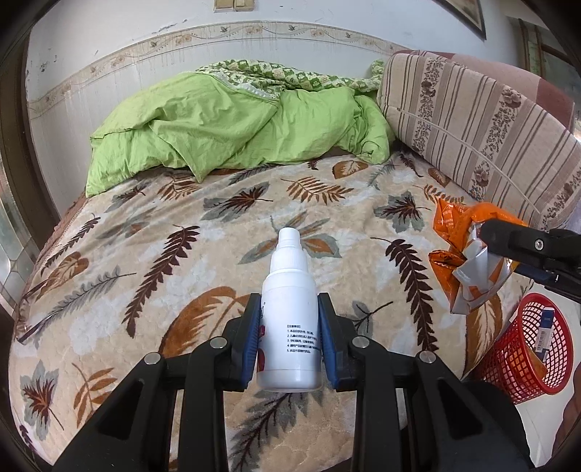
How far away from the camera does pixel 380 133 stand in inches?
24.96

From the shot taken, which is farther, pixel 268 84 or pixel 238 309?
pixel 268 84

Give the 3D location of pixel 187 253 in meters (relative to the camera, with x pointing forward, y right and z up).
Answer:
(0.339, -0.168, -0.019)

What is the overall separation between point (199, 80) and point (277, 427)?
2.751ft

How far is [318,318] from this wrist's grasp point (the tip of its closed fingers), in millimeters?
31

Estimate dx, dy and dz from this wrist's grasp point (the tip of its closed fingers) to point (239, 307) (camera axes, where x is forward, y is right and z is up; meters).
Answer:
(0.130, -0.061, -0.045)

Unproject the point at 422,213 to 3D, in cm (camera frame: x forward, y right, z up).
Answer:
(42.6, 29.1, 6.3)

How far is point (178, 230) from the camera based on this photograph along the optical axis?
1.267ft

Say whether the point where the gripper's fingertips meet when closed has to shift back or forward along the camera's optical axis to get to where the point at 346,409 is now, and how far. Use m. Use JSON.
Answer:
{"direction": "forward", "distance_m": 0.036}

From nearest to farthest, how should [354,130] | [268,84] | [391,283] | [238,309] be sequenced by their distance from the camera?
[238,309]
[391,283]
[268,84]
[354,130]

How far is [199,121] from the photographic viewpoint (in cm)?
50.7

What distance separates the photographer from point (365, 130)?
707mm

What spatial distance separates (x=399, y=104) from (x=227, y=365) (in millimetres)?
835

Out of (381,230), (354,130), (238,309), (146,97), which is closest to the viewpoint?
(238,309)

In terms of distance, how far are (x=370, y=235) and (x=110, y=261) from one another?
0.477 metres

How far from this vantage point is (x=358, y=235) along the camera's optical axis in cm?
37.2

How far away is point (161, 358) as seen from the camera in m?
0.066

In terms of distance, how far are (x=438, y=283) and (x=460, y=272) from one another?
0.220 metres

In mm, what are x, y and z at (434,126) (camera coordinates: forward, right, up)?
(522, 450, 360)

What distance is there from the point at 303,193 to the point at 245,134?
265 millimetres

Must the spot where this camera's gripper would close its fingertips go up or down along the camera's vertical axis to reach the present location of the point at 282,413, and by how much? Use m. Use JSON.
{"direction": "down", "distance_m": 0.125}

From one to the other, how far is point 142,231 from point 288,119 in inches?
21.07

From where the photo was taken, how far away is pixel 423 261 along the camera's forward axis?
31.0 cm

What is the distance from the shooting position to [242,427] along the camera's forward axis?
15.0 cm

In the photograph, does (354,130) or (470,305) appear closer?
(470,305)

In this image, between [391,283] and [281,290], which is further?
[391,283]

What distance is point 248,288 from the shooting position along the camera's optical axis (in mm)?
288
